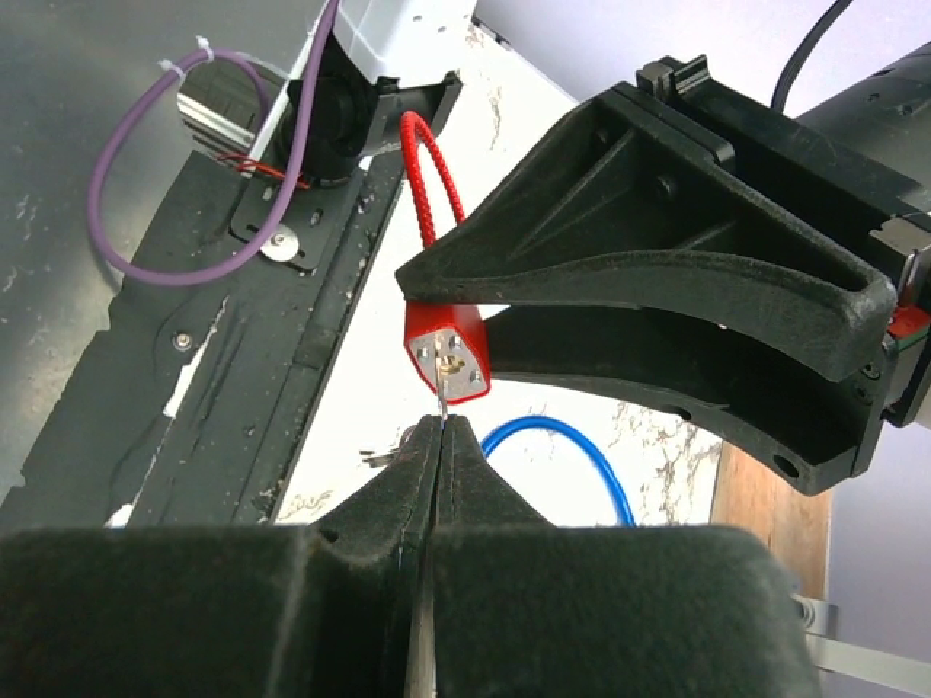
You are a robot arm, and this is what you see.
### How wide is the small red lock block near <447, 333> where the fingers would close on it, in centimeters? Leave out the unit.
2.5

